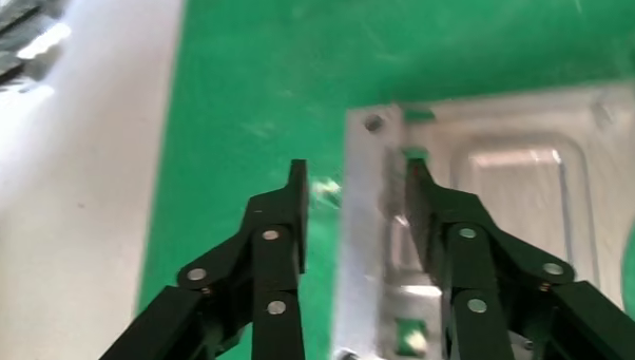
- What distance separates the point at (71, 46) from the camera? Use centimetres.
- Around 51.1 cm
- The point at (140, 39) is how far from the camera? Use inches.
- Around 18.4 in
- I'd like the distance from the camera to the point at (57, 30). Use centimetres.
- Around 53.1 cm
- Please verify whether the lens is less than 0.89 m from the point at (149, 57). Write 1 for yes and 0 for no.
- 1
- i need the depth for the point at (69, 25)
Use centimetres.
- Around 52.6 cm
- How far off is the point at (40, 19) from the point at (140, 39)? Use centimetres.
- Around 17.3 cm
